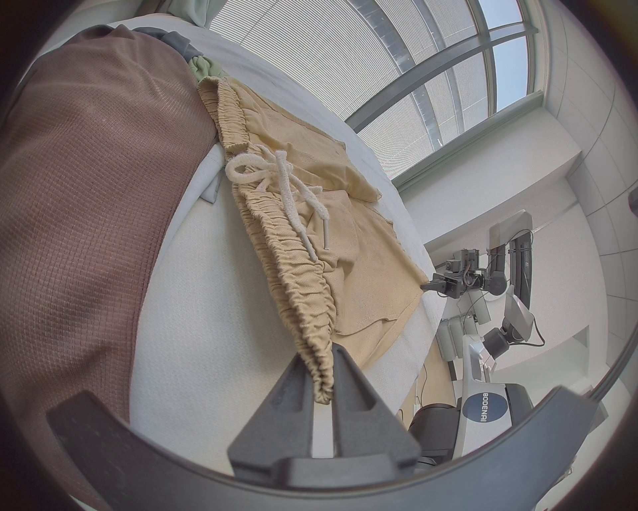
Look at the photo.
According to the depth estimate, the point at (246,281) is 12.1 cm from the camera.
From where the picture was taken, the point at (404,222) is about 75.9 cm away.
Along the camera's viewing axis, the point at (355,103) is 111.6 cm out.
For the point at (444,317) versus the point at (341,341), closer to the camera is the point at (341,341).
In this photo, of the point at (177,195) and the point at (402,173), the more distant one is the point at (402,173).
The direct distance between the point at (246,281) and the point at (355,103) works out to 166.3 cm.
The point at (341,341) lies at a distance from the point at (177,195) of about 18.2 cm.
